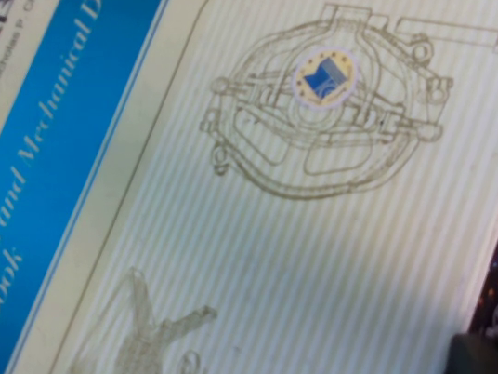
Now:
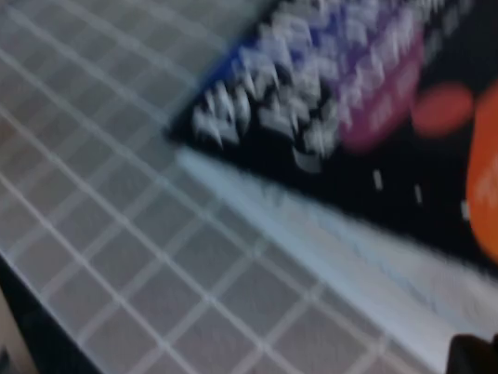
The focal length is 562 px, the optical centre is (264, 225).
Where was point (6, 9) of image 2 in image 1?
out of view
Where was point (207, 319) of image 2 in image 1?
out of view
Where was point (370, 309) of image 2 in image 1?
out of view
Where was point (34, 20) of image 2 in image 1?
out of view
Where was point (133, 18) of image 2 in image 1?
out of view
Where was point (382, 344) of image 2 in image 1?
out of view
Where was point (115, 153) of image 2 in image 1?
out of view
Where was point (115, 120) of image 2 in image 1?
out of view
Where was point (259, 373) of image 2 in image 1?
out of view
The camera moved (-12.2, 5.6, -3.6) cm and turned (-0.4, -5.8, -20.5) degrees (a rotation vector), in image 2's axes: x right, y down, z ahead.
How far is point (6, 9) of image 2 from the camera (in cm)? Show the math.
Same point in image 1: out of view, so can't triangulate
Depth ≈ 49.6 cm
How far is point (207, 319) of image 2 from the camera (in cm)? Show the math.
Same point in image 1: out of view, so can't triangulate
Depth ≈ 32.3 cm
